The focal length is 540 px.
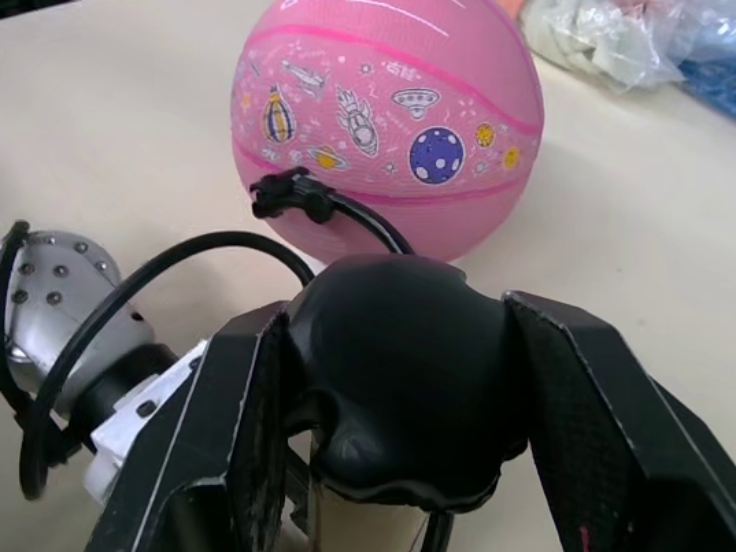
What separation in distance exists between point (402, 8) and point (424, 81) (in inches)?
1.53

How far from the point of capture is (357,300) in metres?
0.085

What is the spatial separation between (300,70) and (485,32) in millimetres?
94

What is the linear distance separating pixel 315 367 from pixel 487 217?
240 millimetres

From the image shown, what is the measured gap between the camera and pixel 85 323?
0.192 meters

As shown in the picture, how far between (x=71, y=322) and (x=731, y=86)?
570mm

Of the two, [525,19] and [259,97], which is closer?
[259,97]

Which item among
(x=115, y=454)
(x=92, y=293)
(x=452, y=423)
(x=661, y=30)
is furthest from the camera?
(x=661, y=30)

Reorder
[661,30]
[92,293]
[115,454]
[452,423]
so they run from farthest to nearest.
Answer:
[661,30], [92,293], [115,454], [452,423]

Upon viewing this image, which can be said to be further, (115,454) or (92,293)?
(92,293)

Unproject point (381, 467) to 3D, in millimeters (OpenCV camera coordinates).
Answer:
(2, 26, 72)

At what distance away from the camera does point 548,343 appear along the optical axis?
3.04 inches

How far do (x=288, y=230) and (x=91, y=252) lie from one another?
0.105 m

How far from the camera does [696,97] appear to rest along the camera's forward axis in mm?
520

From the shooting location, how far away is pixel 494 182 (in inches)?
11.19

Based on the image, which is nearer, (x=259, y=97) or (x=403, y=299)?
(x=403, y=299)

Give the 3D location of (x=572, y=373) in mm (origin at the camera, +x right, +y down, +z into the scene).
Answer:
(26, 13, 70)

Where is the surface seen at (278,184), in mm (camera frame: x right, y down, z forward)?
(-43, -44, 258)

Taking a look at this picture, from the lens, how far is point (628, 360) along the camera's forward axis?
6.8cm

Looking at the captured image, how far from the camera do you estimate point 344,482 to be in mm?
73

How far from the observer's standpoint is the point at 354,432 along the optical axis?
0.074 meters

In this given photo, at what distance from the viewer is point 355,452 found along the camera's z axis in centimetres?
7.3

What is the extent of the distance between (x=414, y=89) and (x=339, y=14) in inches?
2.18
